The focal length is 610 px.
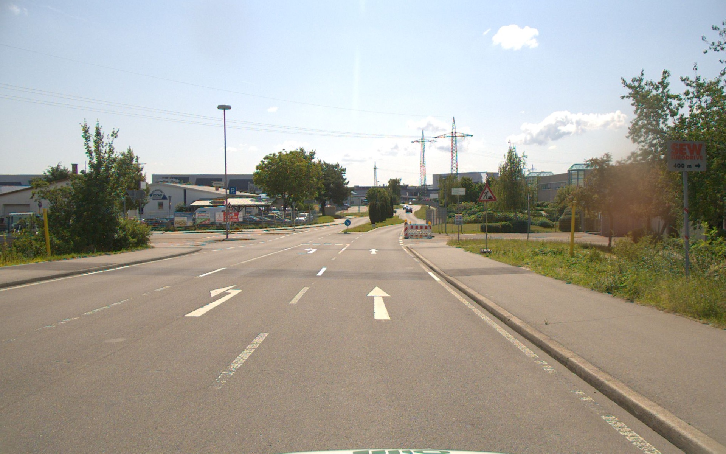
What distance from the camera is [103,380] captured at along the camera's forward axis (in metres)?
5.88

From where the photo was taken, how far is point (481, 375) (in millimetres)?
6250

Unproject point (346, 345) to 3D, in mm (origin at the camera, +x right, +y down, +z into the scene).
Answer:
(-284, 1476, 7756)

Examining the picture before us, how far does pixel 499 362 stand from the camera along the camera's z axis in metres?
6.87

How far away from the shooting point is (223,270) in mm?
19204

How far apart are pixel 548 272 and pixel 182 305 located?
30.7 feet

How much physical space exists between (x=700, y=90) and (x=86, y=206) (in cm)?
2338

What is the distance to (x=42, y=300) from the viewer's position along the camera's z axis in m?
12.0

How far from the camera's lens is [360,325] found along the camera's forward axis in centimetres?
923

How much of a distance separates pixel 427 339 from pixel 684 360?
312cm

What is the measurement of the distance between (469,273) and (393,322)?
26.1 ft

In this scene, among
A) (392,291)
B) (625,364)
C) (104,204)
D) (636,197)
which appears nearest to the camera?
(625,364)

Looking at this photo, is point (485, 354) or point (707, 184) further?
point (707, 184)

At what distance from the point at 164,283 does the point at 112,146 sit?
48.3 ft

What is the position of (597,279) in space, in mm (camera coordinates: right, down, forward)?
(4858, 1134, 12998)

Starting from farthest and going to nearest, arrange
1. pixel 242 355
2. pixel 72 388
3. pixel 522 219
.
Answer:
pixel 522 219, pixel 242 355, pixel 72 388

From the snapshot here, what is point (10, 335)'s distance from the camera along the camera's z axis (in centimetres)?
846

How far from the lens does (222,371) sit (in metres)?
6.30

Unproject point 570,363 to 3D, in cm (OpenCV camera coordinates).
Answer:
(224, 148, 679)

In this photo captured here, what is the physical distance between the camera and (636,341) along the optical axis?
24.5 ft

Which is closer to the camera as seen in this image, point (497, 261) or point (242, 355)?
point (242, 355)

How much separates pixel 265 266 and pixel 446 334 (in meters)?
13.3

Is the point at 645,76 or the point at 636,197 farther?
the point at 636,197
